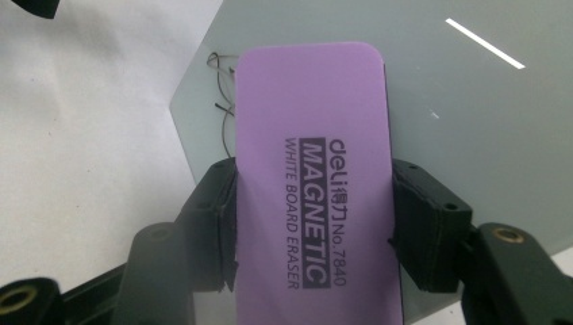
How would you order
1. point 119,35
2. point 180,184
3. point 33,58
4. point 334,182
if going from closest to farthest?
point 334,182 < point 180,184 < point 33,58 < point 119,35

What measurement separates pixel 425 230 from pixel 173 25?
0.350 metres

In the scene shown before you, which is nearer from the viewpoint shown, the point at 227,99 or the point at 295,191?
the point at 295,191

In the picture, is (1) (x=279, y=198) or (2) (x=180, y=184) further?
(2) (x=180, y=184)

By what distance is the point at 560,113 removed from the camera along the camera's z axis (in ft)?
0.282

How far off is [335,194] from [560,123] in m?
0.069

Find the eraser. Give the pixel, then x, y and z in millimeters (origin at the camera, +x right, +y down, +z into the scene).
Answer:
(314, 190), at (8, 8, 84)

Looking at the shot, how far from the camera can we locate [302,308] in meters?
0.082

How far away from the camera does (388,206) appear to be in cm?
8.4

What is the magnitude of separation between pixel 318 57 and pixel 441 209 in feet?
0.173

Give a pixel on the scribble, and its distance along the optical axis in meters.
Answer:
(222, 88), 0.193 meters

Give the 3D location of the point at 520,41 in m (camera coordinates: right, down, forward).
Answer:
(0.075, -0.039, 0.093)

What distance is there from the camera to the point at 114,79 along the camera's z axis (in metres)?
0.252

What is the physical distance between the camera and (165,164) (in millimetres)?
212

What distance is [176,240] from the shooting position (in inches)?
2.53

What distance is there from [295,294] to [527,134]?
0.086m

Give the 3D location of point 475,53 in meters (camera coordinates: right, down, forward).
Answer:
(0.066, -0.038, 0.101)

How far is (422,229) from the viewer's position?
0.072 meters

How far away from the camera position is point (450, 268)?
7.0 centimetres
